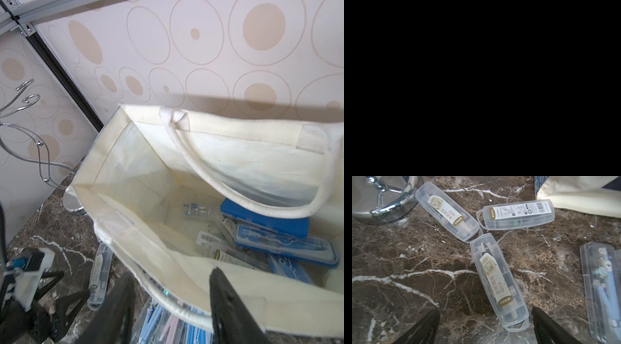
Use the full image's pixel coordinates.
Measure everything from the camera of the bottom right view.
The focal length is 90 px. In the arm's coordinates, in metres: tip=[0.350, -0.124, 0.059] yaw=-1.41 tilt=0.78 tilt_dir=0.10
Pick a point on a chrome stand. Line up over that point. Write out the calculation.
Chrome stand: at (374, 198)
Where the gripper would land: (483, 305)
Gap right in the picture ~ -0.189 m
Gap up in the picture ~ 0.161 m
Picture right, in the arm's axes = (cos(yaw), sin(yaw)) = (cos(-1.41), sin(-1.41)) = (0.160, -0.987)
Picture up, in the arm's axes = (-sin(yaw), cos(yaw)) = (0.987, 0.160)
Move = gap right * picture right + gap up * picture up = -0.189 * (0.160, -0.987) + 0.161 * (0.987, 0.160) = (0.129, 0.212) m
New position = tip + move = (0.350, -0.124) + (0.129, 0.212) = (0.479, 0.088) m
Distance to move = sqrt(0.129**2 + 0.212**2) = 0.248 m
Lined up to begin with (within 0.02 m)? 0.248 >= 0.02, so no
